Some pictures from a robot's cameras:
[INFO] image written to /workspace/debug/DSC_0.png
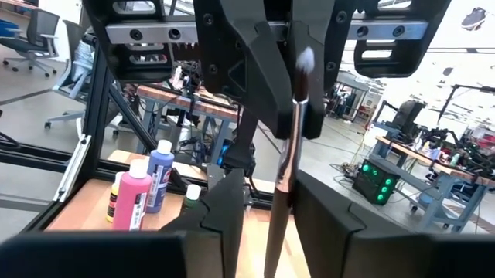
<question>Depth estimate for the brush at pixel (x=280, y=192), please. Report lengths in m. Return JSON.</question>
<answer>{"value_m": 0.10}</answer>
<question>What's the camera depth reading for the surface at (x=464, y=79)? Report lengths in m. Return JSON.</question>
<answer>{"value_m": 3.57}</answer>
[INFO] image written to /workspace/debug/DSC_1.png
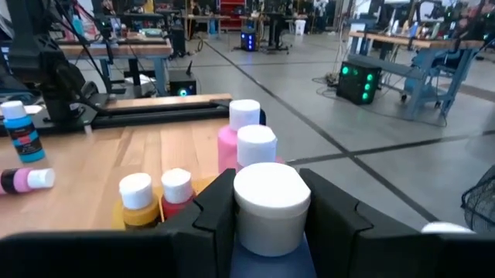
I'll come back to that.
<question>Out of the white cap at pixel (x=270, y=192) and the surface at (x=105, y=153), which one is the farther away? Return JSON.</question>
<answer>{"value": "surface at (x=105, y=153)"}</answer>
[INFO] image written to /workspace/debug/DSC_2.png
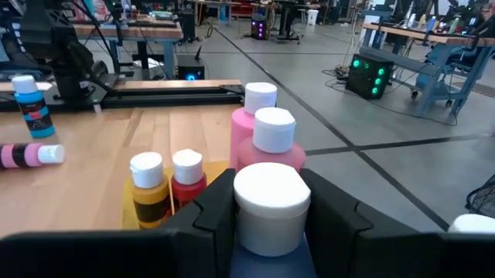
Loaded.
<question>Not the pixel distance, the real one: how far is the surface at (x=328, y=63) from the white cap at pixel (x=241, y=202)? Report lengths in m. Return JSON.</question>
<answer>{"value_m": 5.09}</answer>
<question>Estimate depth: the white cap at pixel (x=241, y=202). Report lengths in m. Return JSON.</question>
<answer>{"value_m": 0.08}</answer>
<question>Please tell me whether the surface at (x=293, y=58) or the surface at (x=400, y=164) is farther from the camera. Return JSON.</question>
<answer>{"value": "surface at (x=293, y=58)"}</answer>
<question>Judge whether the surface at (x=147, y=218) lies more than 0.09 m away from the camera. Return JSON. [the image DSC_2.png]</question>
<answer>{"value": true}</answer>
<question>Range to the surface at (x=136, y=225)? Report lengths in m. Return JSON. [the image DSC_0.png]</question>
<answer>{"value_m": 0.43}</answer>
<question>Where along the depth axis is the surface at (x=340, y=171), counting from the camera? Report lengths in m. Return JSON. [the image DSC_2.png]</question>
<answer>{"value_m": 1.80}</answer>
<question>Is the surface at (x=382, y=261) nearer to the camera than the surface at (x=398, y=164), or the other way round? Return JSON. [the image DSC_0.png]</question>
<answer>{"value": "surface at (x=382, y=261)"}</answer>
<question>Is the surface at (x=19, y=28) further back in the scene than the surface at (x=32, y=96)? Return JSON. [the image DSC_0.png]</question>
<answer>{"value": true}</answer>
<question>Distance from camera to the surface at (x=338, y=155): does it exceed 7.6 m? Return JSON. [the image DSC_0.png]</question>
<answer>{"value": false}</answer>
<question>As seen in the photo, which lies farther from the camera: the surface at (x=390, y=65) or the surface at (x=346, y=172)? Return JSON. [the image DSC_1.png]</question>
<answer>{"value": "surface at (x=390, y=65)"}</answer>
